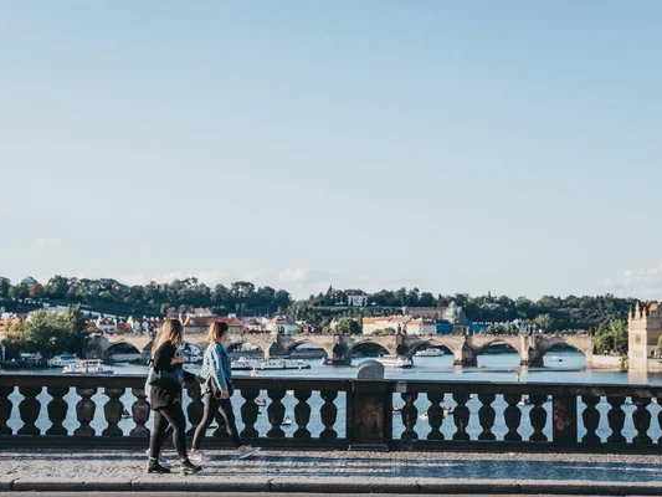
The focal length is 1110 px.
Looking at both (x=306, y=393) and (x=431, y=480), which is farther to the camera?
(x=306, y=393)

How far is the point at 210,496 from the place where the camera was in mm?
10626

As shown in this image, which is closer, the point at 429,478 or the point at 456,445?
the point at 429,478

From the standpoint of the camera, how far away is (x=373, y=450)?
1315 centimetres

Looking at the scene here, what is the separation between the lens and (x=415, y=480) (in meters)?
11.1

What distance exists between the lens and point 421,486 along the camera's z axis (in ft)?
35.8

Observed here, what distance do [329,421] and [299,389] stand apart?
1.77ft

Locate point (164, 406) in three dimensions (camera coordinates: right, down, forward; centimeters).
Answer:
(-176, 167, 1172)

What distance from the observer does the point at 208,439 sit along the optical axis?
43.4 feet

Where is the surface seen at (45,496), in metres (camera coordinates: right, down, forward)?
(-2.73, 2.36, 10.58)

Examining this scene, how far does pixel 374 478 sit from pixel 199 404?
136 inches

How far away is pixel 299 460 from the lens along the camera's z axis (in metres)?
12.5

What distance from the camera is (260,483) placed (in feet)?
35.8

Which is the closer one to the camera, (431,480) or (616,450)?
(431,480)

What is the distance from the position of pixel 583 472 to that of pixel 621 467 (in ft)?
2.12

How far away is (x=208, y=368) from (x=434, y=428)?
3.00 metres

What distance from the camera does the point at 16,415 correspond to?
5912 centimetres

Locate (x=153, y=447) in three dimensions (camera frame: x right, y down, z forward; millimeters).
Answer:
(-1850, 2077, 11567)

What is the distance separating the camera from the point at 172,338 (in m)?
11.7

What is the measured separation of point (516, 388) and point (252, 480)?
13.1 ft

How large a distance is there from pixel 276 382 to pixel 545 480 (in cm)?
366
